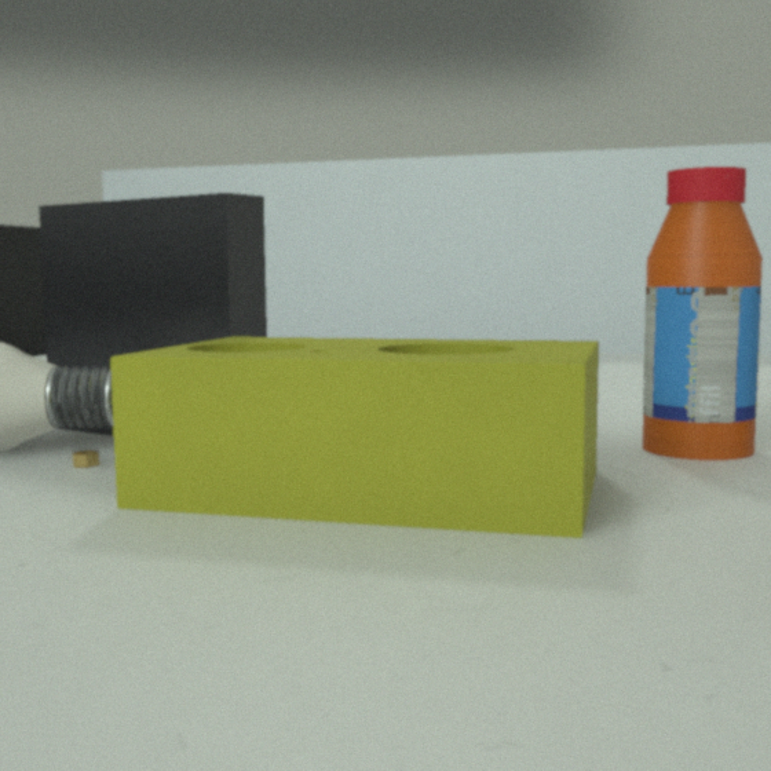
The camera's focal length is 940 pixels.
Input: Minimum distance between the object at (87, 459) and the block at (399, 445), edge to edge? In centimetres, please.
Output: 4
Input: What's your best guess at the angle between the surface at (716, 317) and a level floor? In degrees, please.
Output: 90
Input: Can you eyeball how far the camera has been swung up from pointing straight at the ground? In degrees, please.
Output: 83
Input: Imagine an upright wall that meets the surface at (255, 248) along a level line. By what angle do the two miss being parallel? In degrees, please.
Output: 0
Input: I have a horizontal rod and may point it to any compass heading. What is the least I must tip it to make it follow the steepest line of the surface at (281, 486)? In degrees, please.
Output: 90
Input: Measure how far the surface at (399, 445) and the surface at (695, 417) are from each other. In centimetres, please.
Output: 15
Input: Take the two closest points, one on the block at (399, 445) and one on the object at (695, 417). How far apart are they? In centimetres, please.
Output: 4
